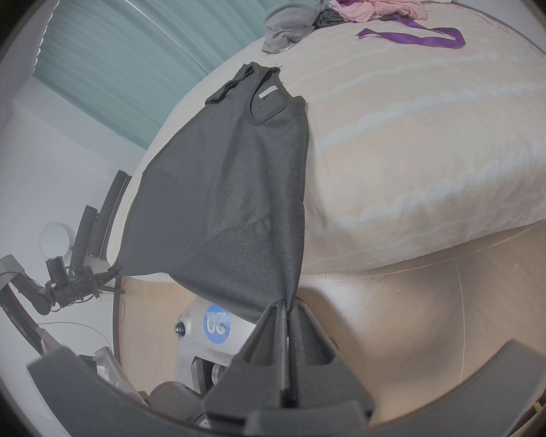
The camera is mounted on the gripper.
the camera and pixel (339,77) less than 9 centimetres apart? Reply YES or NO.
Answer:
NO
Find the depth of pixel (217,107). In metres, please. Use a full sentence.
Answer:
In camera coordinates, pixel (217,107) has a depth of 0.302 metres.
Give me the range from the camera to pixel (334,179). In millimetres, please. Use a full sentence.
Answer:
From the viewpoint of this photo, pixel (334,179) is 119 millimetres away.
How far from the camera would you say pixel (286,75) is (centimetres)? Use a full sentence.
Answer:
Pixel (286,75) lies at roughly 23.0 centimetres from the camera.
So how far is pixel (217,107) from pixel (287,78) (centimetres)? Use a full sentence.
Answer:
Pixel (217,107) and pixel (287,78) sit about 16.4 centimetres from each other.
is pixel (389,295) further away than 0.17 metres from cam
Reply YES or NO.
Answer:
YES
